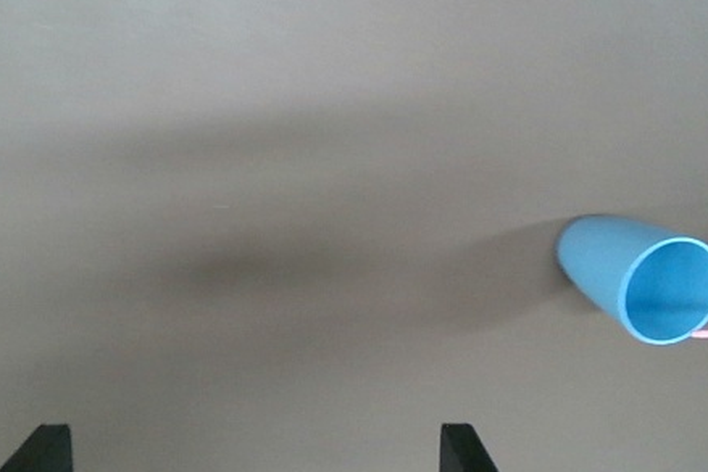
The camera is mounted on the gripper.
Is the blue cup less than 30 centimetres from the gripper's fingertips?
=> Nope
